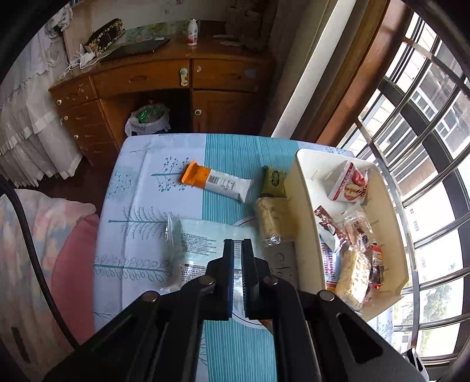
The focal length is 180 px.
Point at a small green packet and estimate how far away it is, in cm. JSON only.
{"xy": [273, 186], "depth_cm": 34.2}
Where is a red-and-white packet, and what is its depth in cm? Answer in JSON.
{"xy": [346, 184], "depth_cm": 33.4}
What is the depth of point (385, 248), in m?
0.290
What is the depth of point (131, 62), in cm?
49.8
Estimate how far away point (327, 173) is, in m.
0.364
